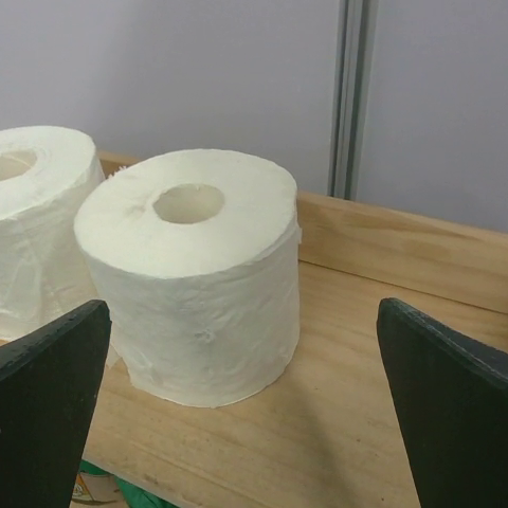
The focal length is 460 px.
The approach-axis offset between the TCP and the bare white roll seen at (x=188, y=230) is 6.5 cm.
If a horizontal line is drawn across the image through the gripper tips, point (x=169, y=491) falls below it.
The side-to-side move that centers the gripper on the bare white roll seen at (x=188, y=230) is 2.7 cm left.
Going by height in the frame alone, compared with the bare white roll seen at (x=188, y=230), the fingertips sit lower.
